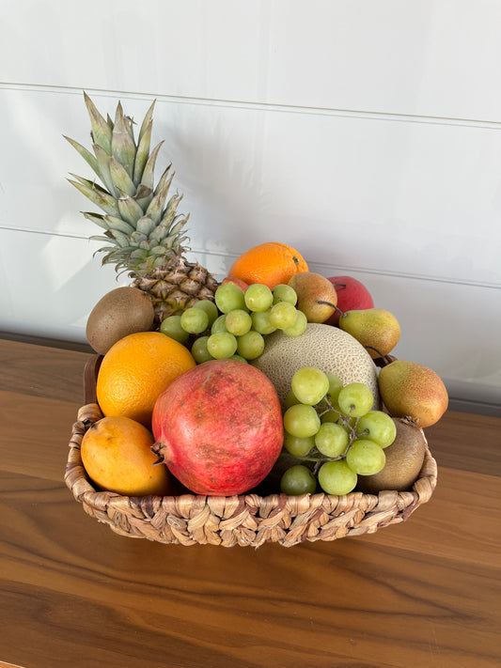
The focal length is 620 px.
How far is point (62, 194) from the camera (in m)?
0.91
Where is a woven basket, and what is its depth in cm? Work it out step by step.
Location: (237, 509)
Edge pixels: (65, 481), (403, 520)
Apparent size = √((403 - 65)² + (520 - 481)²) = 340 px
True size ≈ 29.4 cm
Distance = focal length × true size / apparent size = 620 × 29.4 / 340 = 53.6 cm
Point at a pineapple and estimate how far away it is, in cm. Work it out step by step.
Location: (140, 213)
Edge pixels: (86, 93), (180, 311)
Apparent size = √((180 - 86)² + (311 - 93)²) = 237 px
True size ≈ 29.3 cm
Distance = focal length × true size / apparent size = 620 × 29.3 / 237 = 76.6 cm
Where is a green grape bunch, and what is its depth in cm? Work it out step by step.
Location: (237, 322)
Edge pixels: (167, 335), (301, 311)
Apparent size = √((301 - 167)² + (335 - 311)²) = 136 px
True size ≈ 13.7 cm
Distance = focal length × true size / apparent size = 620 × 13.7 / 136 = 62.5 cm
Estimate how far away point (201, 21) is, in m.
0.74
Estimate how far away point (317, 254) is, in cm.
86.8
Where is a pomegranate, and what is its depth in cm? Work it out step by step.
Location: (219, 427)
Edge pixels: (207, 493), (231, 360)
Apparent size = √((231 - 207)² + (493 - 360)²) = 135 px
True size ≈ 11.2 cm
Distance = focal length × true size / apparent size = 620 × 11.2 / 135 = 51.4 cm
